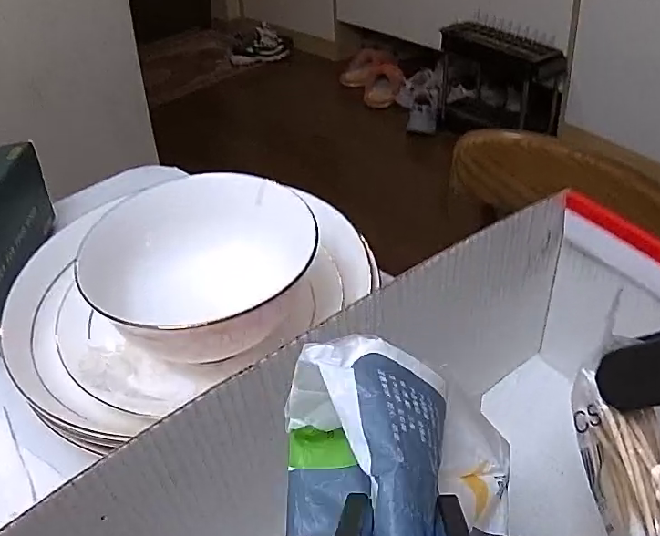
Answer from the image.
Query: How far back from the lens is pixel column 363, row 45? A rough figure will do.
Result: 257 centimetres from the camera.
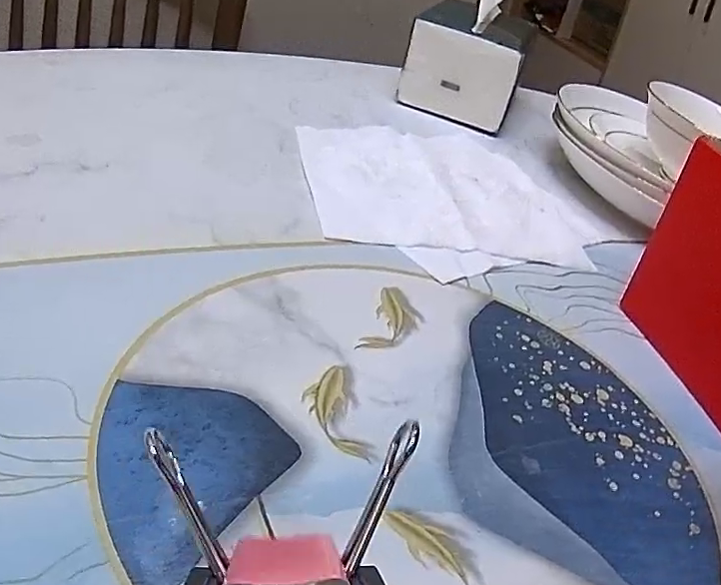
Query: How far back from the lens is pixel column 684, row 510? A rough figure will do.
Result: 28 centimetres from the camera.
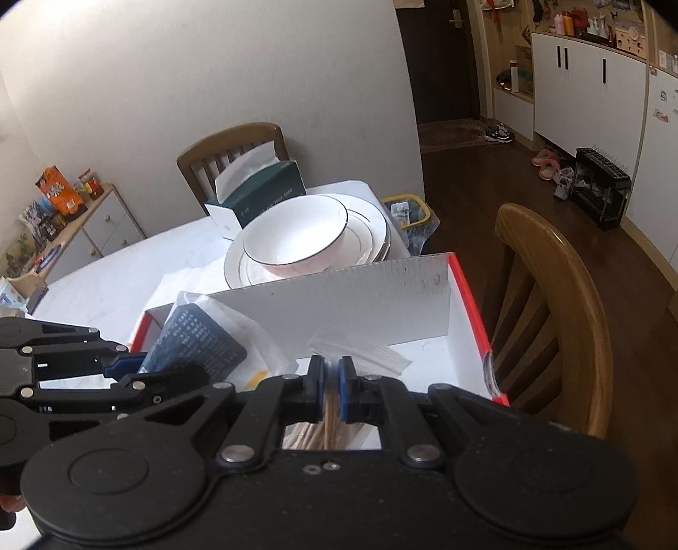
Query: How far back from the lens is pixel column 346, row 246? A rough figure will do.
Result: 35 centimetres from the camera.
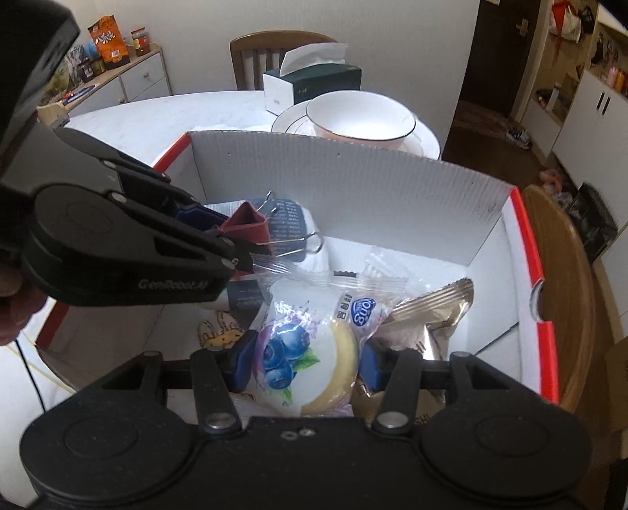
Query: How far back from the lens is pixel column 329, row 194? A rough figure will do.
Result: 24 centimetres from the camera.
